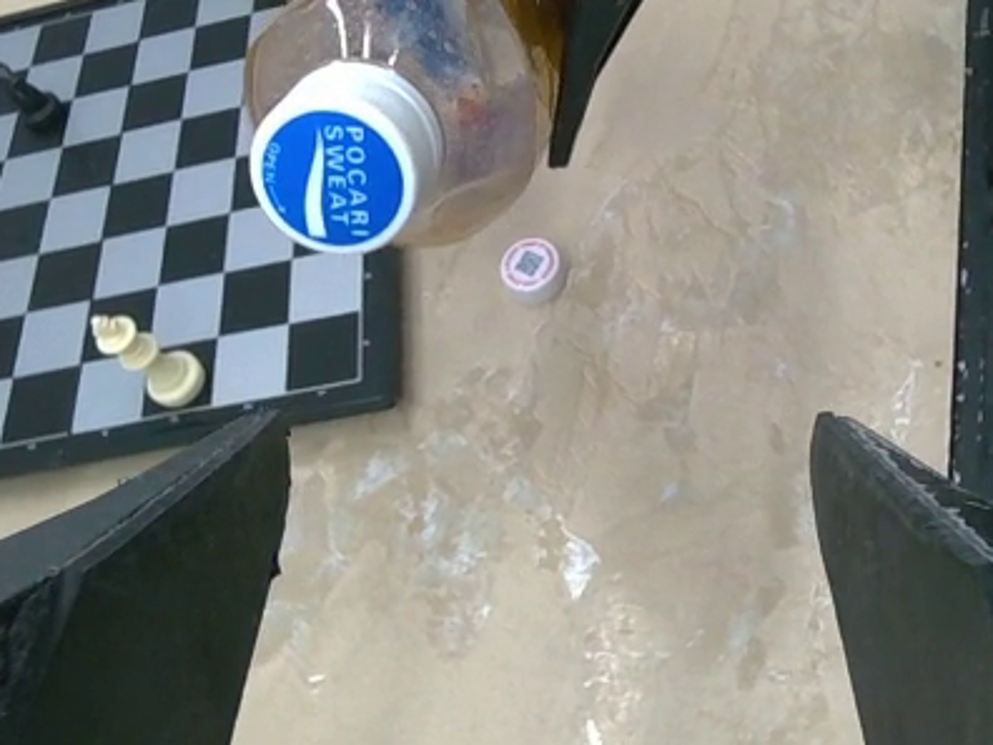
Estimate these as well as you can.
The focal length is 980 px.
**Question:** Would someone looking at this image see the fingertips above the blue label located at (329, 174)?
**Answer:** no

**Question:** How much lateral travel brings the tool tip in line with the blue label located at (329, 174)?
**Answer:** left: 3.7 cm

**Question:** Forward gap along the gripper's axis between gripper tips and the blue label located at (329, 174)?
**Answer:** 4.3 cm

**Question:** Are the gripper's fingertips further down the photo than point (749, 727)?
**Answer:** no

